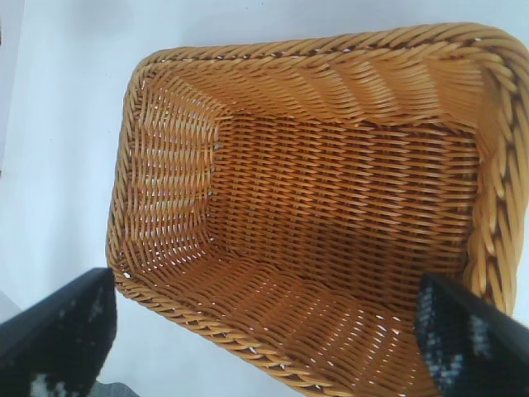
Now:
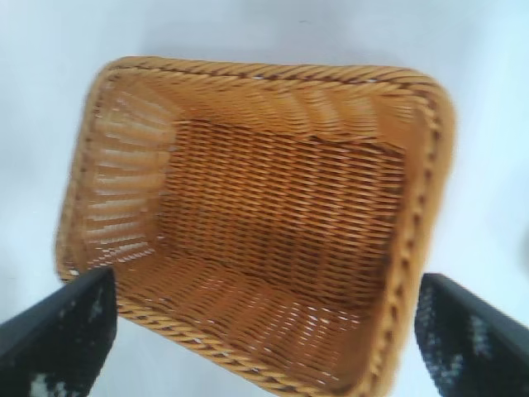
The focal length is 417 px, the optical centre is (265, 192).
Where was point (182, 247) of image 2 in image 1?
[233, 249]
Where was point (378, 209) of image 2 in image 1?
[450, 200]
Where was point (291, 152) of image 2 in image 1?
[341, 141]
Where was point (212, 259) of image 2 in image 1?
[265, 261]
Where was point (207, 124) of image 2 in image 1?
[249, 118]
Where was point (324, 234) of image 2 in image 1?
[386, 231]
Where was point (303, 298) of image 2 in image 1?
[369, 304]
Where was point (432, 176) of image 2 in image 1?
[517, 152]
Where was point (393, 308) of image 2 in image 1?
hidden
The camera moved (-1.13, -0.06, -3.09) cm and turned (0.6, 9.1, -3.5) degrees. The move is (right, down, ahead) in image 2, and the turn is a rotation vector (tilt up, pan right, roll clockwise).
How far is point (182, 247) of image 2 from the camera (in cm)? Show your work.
In image 1: (233, 249)
Lens distortion: small
With the camera's turn undone = (233, 249) rotated by (-0.6, -9.1, 3.5) degrees = (161, 251)
Shift in x = 161 - 182 = -21 px
Pixels from centre = 161 - 265 = -104 px
Depth = (focal length · move right - pixels from centre · move ahead) / shift = (417 · (-1.13) - (-104) · (-3.09)) / (-21) = (-471.21 - 321.36) / (-21) = -792.57 / (-21) = 37.7 cm
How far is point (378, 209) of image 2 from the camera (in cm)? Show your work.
In image 1: (450, 200)
Lens distortion: small
With the camera's turn undone = (450, 200) rotated by (-0.6, -9.1, 3.5) degrees = (375, 213)
Shift in y = 213 - 209 = 4 px, too small to triangulate
Estimated depth ≈ 29.8 cm
